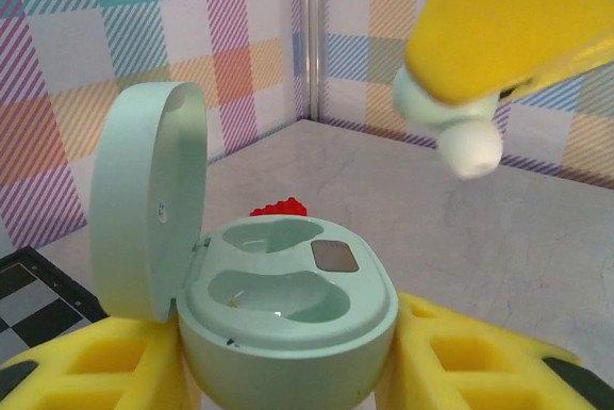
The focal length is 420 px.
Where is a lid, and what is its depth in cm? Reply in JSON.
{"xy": [152, 151], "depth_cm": 5.5}
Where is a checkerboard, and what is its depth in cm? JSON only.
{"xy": [17, 304], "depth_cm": 35.1}
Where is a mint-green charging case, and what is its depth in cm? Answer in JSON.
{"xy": [284, 301], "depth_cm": 7.3}
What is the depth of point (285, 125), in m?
0.875
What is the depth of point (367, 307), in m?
0.066
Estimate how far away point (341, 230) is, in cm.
9.9
